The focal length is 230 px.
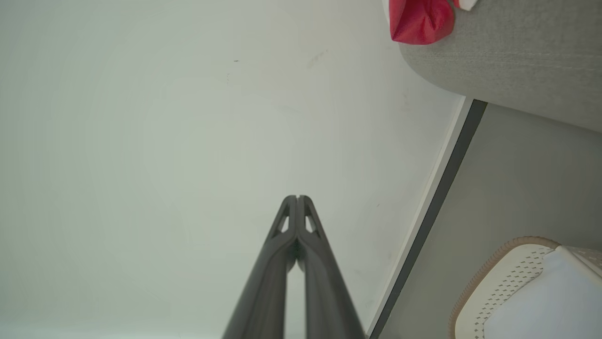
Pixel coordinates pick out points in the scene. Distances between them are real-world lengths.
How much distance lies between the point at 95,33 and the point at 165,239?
528 millimetres

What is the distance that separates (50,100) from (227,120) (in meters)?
0.399

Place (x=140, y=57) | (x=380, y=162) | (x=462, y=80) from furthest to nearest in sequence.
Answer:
1. (x=380, y=162)
2. (x=140, y=57)
3. (x=462, y=80)

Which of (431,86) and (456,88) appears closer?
(456,88)

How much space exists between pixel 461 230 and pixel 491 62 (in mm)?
542

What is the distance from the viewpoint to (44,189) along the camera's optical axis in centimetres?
58.3

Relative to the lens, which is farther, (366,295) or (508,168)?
(366,295)

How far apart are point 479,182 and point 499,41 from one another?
0.491m

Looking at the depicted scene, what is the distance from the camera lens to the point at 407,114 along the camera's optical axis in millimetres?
539

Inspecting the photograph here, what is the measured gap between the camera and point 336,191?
2.058ft

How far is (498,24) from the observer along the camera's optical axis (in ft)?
0.563

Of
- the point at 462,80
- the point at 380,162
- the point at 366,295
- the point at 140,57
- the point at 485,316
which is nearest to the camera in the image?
the point at 462,80

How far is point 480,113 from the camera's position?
1.761 ft

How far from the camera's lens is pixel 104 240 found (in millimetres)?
673

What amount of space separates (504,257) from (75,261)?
1.104 meters

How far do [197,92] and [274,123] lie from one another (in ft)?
0.594

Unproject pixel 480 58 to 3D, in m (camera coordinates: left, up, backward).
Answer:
(-0.171, 0.123, -0.206)

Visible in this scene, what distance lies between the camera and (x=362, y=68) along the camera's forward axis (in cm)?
48.9

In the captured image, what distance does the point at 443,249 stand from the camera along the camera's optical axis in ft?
2.197

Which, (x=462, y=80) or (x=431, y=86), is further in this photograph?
(x=431, y=86)

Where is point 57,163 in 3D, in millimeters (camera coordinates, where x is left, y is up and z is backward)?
(610, 64, -554)

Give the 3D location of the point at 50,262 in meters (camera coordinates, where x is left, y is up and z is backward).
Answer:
(0.801, -0.238, -0.699)

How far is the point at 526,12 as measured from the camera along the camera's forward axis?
0.148 metres
